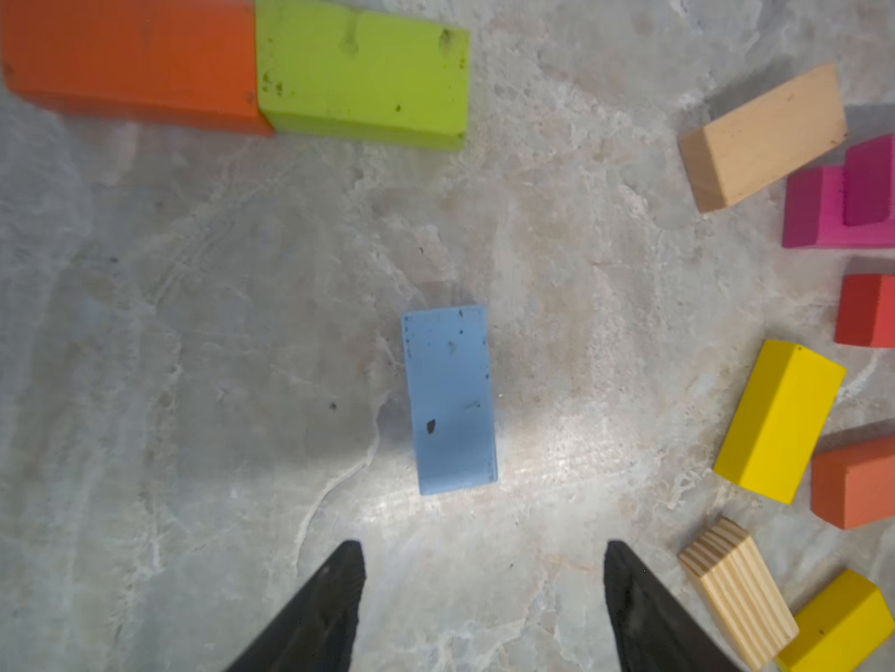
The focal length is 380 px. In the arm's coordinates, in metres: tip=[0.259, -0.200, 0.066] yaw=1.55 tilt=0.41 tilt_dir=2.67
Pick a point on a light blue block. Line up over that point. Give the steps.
Light blue block: at (450, 401)
Going straight down, the gripper lands at: (465, 483)
Gap right in the image ≈ -0.005 m
Gap up in the image ≈ 0.028 m
Image right, in the arm's axes = (cos(yaw), sin(yaw)) = (cos(1.55), sin(1.55)) = (0.021, 1.000)
Image up, in the arm's axes = (-sin(yaw), cos(yaw)) = (-1.000, 0.021)
Move = gap right * image right + gap up * image up = -0.005 * (0.021, 1.000) + 0.028 * (-1.000, 0.021) = (-0.028, -0.004) m
Target = tip + move = (0.259, -0.200) + (-0.028, -0.004) = (0.231, -0.204) m
Length of the move = sqrt((-0.028)^2 + (-0.004)^2) = 0.028 m
Lined up already (within 0.02 m)? 0.028 >= 0.02, so no
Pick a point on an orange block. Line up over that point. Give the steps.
Orange block: at (131, 57)
Going straight down, the gripper lands at: (465, 483)
Gap right in the image ≈ -0.090 m
Gap up in the image ≈ 0.122 m
Image right, in the arm's axes = (cos(yaw), sin(yaw)) = (cos(1.55), sin(1.55)) = (0.021, 1.000)
Image up, in the arm's axes = (-sin(yaw), cos(yaw)) = (-1.000, 0.021)
Move = gap right * image right + gap up * image up = -0.090 * (0.021, 1.000) + 0.122 * (-1.000, 0.021) = (-0.124, -0.087) m
Target = tip + move = (0.259, -0.200) + (-0.124, -0.087) = (0.135, -0.287) m
Length of the move = sqrt((-0.124)^2 + (-0.087)^2) = 0.151 m
Lined up already (within 0.02 m)? 0.151 >= 0.02, so no
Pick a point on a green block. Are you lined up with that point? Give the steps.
Green block: at (363, 77)
Going straight down, the gripper lands at: (465, 483)
Gap right in the image ≈ -0.030 m
Gap up in the image ≈ 0.122 m
Image right, in the arm's axes = (cos(yaw), sin(yaw)) = (cos(1.55), sin(1.55)) = (0.021, 1.000)
Image up, in the arm's axes = (-sin(yaw), cos(yaw)) = (-1.000, 0.021)
Move = gap right * image right + gap up * image up = -0.030 * (0.021, 1.000) + 0.122 * (-1.000, 0.021) = (-0.123, -0.027) m
Target = tip + move = (0.259, -0.200) + (-0.123, -0.027) = (0.136, -0.227) m
Length of the move = sqrt((-0.123)^2 + (-0.027)^2) = 0.126 m
Lined up (within 0.02 m)? 0.126 >= 0.02, so no
